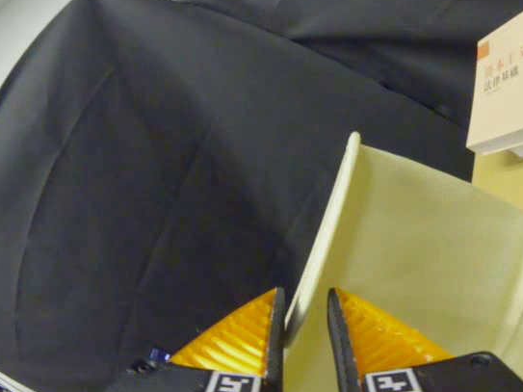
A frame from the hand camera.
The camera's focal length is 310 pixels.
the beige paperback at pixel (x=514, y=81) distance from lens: 0.334 m
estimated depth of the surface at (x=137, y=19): 0.876 m
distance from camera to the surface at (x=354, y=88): 0.853 m
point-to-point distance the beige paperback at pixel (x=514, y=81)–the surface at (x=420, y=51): 0.435 m
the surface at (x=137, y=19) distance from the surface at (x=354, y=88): 0.825 m
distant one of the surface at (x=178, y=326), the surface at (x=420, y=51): the surface at (x=178, y=326)
